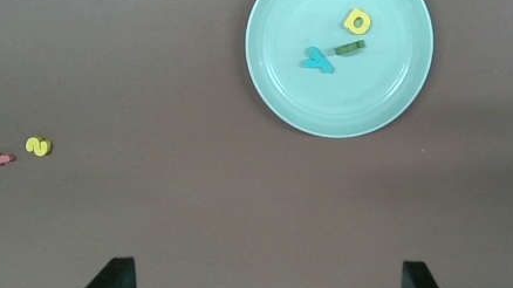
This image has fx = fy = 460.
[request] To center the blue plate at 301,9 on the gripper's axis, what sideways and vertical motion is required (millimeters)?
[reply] right 13 millimeters and up 125 millimeters
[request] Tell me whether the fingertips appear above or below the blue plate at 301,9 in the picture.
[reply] below
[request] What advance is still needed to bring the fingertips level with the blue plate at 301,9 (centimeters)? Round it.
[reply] roughly 34 centimeters
